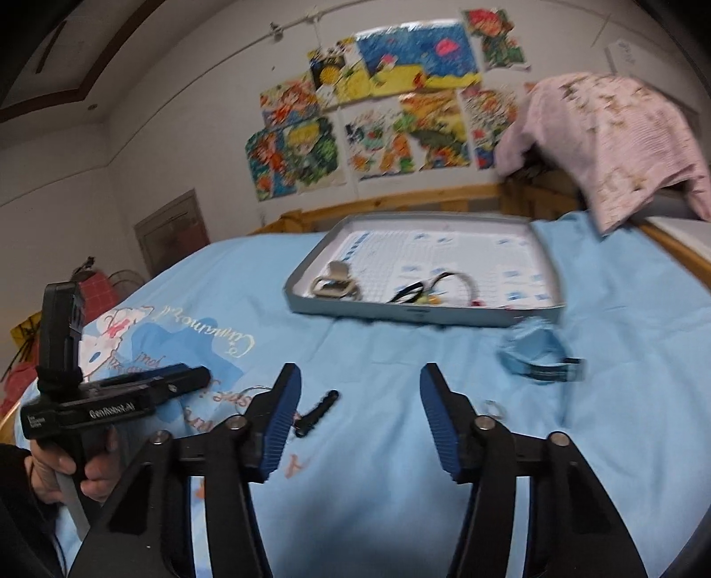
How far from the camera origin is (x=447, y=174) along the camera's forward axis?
1.057 m

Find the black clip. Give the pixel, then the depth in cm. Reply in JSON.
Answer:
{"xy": [318, 411], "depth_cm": 22.1}

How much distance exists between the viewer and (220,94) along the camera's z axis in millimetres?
1068

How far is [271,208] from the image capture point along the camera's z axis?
134.2 centimetres

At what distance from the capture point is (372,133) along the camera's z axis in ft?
3.435

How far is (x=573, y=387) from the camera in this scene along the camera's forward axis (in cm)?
15.4

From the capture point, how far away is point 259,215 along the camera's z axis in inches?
54.25

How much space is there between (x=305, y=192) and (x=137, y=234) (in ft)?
5.552

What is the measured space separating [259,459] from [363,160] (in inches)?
49.32

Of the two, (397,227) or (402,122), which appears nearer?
(397,227)

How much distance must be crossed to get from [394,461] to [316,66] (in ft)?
4.730

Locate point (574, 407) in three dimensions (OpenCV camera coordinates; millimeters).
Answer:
(157, 77, 141)

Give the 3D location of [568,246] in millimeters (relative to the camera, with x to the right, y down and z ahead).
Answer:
(325, -85, 325)

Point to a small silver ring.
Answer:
(493,407)

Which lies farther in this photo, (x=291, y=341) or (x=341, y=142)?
(x=341, y=142)

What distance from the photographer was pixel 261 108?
3.541 feet

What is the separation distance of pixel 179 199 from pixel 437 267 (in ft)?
5.935

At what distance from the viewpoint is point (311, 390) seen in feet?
0.816

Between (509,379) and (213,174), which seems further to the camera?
(213,174)
